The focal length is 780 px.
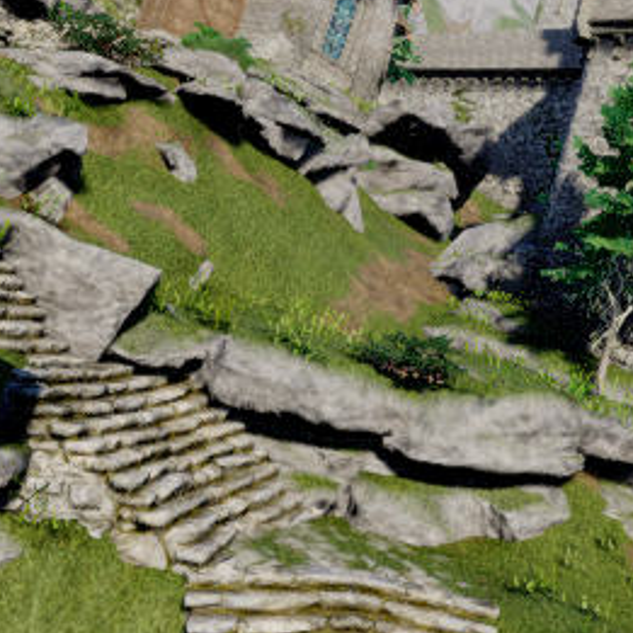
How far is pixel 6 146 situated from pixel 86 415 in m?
6.11

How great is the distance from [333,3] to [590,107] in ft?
47.0

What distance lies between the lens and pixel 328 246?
23.1 meters

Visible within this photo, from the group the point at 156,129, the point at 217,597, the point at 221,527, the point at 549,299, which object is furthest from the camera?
the point at 549,299

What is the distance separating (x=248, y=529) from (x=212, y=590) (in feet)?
6.50

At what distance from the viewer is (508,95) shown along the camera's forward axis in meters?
43.9

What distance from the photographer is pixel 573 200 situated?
24333 millimetres

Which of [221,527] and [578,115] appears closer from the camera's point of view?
[221,527]

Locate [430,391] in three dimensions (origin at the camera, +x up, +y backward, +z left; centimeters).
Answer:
(-137, -1485, -223)

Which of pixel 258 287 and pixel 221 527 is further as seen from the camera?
pixel 258 287

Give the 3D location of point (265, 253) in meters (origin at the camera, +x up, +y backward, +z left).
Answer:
(1.70, -20.38, 1.14)

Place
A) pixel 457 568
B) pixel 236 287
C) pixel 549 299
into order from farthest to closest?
pixel 549 299 → pixel 236 287 → pixel 457 568

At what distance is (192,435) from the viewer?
1365 centimetres

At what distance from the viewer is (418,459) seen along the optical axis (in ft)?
46.3

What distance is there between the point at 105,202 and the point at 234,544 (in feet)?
27.7

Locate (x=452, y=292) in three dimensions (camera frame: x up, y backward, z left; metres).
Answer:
(0.88, -25.84, -4.65)

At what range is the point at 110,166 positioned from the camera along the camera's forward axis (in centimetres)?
1845

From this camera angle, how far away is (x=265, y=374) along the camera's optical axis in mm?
14301

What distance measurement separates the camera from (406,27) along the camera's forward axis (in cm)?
4024

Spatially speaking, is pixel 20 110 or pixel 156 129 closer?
pixel 20 110

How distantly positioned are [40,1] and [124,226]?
37.2ft

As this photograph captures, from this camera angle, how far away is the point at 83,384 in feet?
42.1

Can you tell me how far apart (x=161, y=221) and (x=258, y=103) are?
6.97m
